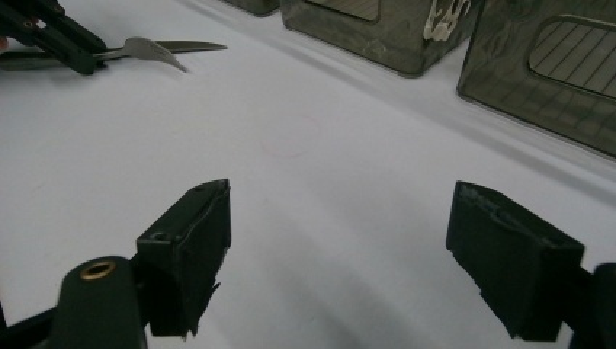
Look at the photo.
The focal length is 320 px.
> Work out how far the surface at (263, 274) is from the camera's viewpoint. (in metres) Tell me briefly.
Measured from the camera, the surface at (263, 274) is 0.145 m away.
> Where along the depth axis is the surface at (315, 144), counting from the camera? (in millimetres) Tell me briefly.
In this image, the depth of the surface at (315, 144) is roughly 195 mm.
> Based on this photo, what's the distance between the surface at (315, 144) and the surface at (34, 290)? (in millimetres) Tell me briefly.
The real-world distance between the surface at (315, 144) and the surface at (34, 290) is approximately 163 mm.
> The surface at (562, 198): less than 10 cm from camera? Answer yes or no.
No
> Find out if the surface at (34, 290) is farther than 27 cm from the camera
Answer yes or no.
No
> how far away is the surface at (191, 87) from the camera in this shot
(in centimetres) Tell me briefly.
The surface at (191, 87) lies at roughly 25.2 cm from the camera.
